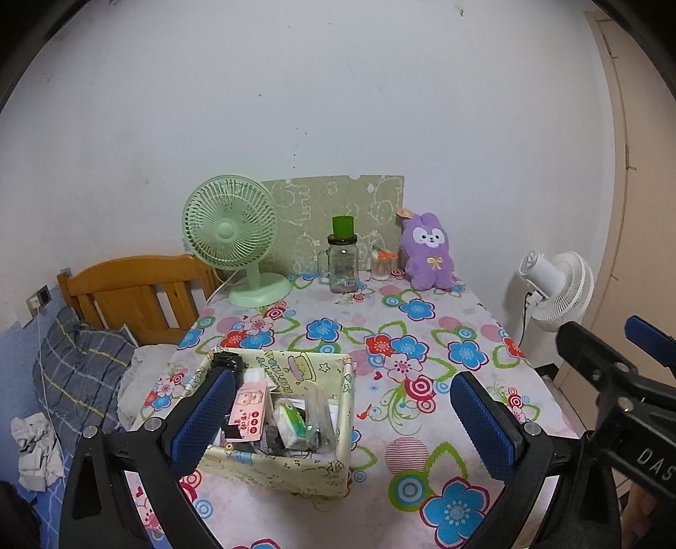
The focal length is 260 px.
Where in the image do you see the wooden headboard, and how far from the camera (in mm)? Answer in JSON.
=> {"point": [135, 287], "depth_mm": 741}
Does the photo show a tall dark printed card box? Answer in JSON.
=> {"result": false}
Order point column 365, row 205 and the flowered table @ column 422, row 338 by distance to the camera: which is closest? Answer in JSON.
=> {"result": "flowered table @ column 422, row 338"}
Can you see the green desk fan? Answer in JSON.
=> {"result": true}
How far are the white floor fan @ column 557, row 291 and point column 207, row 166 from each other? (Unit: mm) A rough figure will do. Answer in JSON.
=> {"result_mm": 1145}
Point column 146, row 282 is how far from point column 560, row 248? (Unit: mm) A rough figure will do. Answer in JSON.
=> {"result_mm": 1602}
